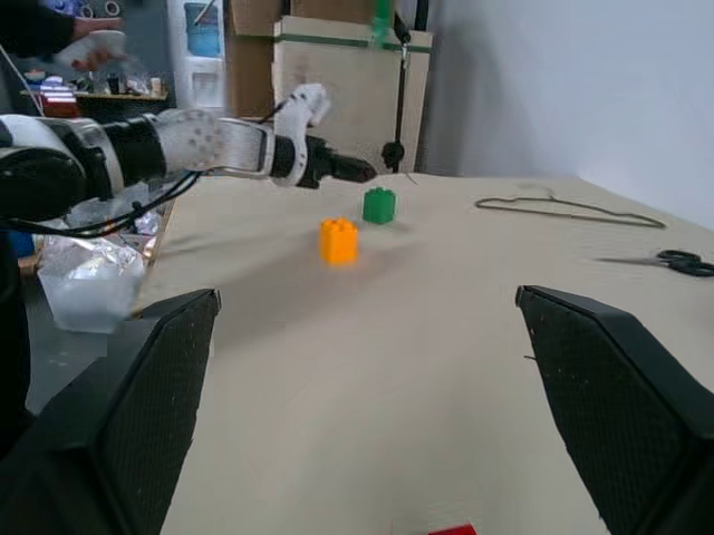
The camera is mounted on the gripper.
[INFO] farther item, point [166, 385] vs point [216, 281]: point [216, 281]
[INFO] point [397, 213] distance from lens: 64.8 cm
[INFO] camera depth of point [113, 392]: 6.0 cm
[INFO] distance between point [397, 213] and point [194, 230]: 28.4 cm
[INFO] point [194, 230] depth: 53.4 cm
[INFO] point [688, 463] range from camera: 5.6 cm
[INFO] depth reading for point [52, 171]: 32.0 cm
